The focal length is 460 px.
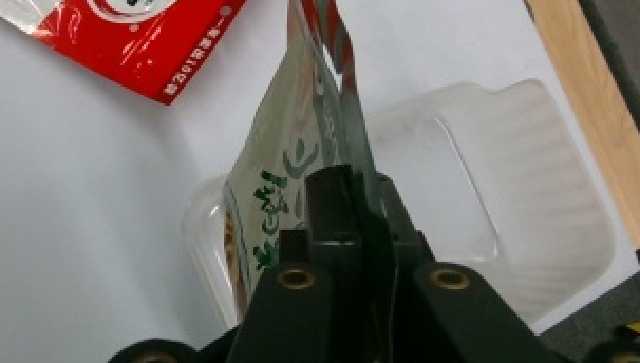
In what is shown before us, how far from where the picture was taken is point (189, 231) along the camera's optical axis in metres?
0.291

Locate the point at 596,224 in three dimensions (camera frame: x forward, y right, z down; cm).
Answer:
(29.7, 17.7, 2.8)

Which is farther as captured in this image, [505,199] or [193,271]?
[505,199]

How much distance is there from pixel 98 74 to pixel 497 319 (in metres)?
0.297

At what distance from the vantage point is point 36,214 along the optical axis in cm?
26.8

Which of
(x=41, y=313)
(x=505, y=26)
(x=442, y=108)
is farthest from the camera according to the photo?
(x=505, y=26)

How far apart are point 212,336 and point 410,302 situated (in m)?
0.242

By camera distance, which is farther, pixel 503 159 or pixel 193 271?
pixel 503 159

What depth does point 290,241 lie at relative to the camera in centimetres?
9.2

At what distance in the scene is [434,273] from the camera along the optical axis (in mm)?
75

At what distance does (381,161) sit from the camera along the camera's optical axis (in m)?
0.345

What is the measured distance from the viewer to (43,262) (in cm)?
26.6

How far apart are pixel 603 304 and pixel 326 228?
1.325 meters

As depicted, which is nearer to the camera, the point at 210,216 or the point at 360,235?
the point at 360,235

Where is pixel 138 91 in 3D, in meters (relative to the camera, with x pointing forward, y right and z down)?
(0.275, -0.111, -0.055)

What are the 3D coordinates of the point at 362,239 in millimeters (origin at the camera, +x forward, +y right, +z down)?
(84, 8, 10)

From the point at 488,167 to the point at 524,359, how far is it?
0.321 m

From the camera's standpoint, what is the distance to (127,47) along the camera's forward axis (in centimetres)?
28.5

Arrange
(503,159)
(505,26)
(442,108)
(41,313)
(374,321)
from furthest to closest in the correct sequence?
(505,26)
(442,108)
(503,159)
(41,313)
(374,321)

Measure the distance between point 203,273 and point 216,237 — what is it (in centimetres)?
2.4

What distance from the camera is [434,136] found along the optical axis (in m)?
0.363

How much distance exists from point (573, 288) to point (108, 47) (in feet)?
1.100

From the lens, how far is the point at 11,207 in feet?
0.869
